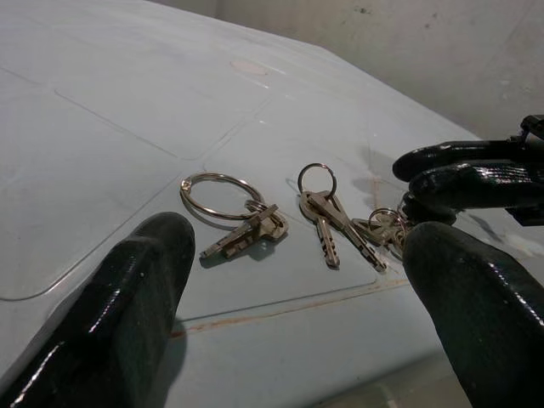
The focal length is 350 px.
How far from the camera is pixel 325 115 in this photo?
36.5cm

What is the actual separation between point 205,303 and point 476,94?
90.9 cm

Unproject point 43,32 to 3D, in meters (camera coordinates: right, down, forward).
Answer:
(-0.223, -0.166, 0.329)

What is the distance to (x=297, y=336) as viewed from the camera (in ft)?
0.411

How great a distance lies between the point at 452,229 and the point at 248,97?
0.284 metres

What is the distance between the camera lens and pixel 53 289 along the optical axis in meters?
0.108

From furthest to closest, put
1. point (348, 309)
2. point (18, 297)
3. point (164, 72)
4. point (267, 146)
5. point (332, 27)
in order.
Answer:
point (332, 27) → point (164, 72) → point (267, 146) → point (348, 309) → point (18, 297)

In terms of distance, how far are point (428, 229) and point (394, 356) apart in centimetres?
6.4

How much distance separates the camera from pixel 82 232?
13.1 centimetres

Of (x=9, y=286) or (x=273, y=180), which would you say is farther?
(x=273, y=180)

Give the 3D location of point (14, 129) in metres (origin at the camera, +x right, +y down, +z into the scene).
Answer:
(-0.135, -0.039, 0.176)

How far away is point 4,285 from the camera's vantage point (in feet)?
0.343

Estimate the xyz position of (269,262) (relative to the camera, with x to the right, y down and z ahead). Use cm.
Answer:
(-0.3, 2.4, 15.0)

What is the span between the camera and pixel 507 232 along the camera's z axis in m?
0.277

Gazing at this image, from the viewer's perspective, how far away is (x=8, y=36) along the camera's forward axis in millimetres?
289

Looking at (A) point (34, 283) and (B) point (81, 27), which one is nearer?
(A) point (34, 283)

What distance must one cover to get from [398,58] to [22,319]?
3.120 ft

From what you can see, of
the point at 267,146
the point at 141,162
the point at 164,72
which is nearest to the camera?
the point at 141,162

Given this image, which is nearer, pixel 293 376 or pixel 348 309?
pixel 293 376

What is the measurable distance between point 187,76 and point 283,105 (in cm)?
9.8

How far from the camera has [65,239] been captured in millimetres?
126

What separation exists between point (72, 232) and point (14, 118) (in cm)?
10.2

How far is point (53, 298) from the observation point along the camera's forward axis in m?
0.106
